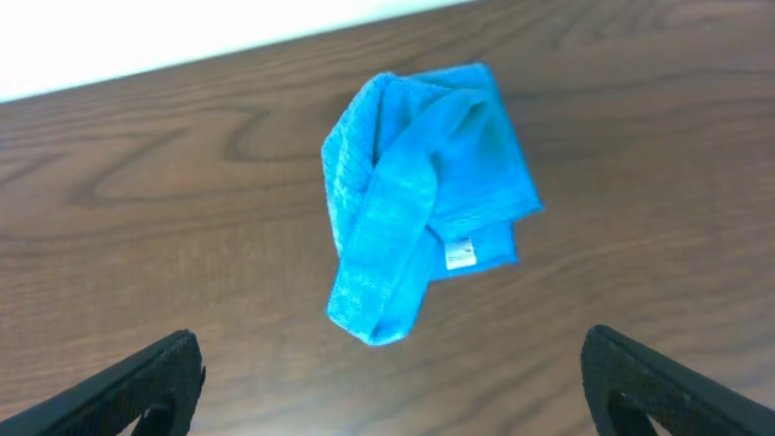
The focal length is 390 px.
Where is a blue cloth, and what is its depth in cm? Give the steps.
Position in the image: (431, 189)
Edges: (328, 208), (539, 200)
Size in pixels = √((539 - 328)² + (208 - 200)²) = 211 px
Actual size ≈ 15.3 cm
Depth = focal length × actual size / size in pixels = 390 × 15.3 / 211 = 28.3 cm
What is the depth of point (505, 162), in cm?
28.4
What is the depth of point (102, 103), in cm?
35.3
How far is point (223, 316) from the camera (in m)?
0.30
